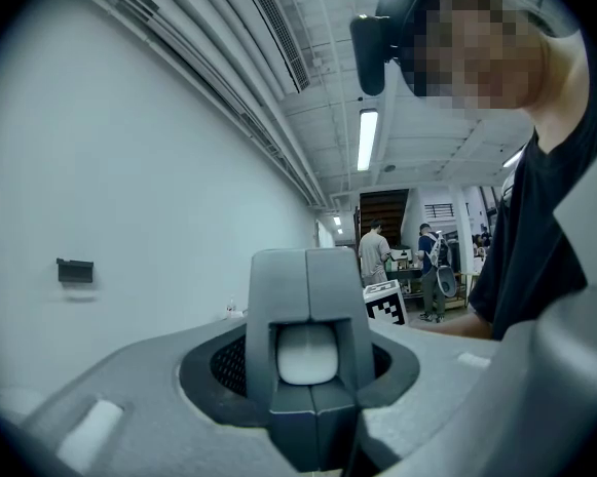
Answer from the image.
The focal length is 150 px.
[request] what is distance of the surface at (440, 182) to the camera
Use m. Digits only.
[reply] 2.65
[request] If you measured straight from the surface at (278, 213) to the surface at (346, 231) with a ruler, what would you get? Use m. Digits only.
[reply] 3.03
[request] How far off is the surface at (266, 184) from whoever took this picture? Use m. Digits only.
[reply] 2.04
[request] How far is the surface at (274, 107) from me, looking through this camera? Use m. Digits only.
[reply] 1.19
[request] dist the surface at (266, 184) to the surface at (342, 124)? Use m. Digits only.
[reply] 1.33
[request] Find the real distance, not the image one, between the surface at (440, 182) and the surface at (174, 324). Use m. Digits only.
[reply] 4.76
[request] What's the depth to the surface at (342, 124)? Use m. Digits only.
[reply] 1.77
